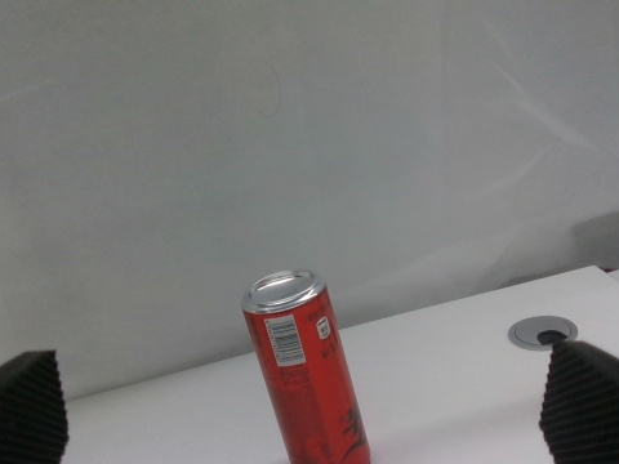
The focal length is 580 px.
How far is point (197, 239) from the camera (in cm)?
58.6
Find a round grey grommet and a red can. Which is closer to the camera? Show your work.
Round grey grommet: pixel (537, 330), depth ≈ 50.2 cm
Red can: pixel (288, 308), depth ≈ 33.5 cm
Depths: 33.5 < 50.2
Closer to the camera: red can
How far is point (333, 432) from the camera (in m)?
0.361
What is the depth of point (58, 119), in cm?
53.9
